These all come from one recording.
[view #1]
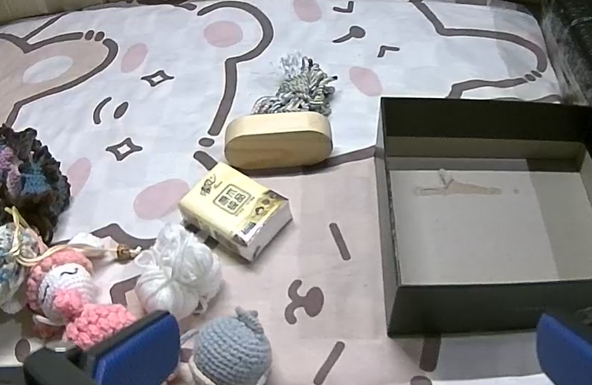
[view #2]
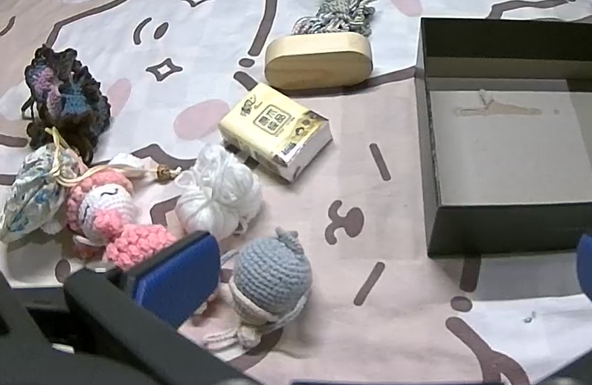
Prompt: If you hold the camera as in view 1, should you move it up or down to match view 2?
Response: down

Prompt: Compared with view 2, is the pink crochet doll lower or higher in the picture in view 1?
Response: lower

